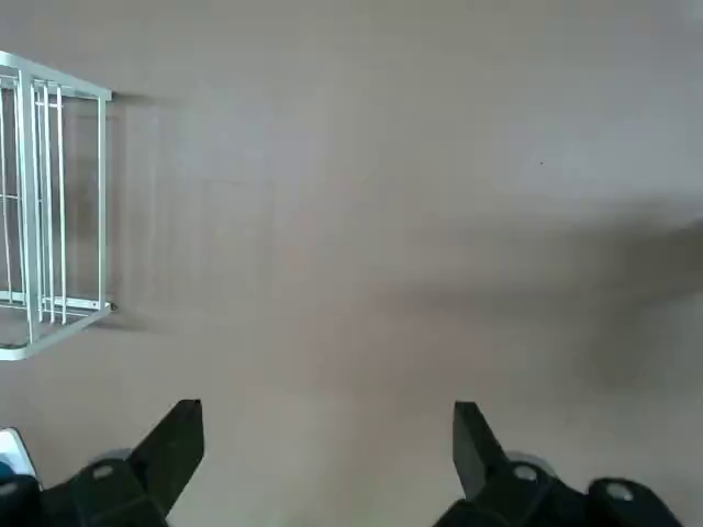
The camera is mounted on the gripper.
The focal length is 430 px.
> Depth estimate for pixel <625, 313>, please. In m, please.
0.624 m
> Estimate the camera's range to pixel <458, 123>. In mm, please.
575 mm
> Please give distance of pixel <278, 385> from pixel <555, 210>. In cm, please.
48.0 cm
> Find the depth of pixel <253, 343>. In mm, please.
640 mm
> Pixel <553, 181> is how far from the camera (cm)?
58.9 cm
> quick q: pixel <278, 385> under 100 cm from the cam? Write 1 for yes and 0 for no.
1
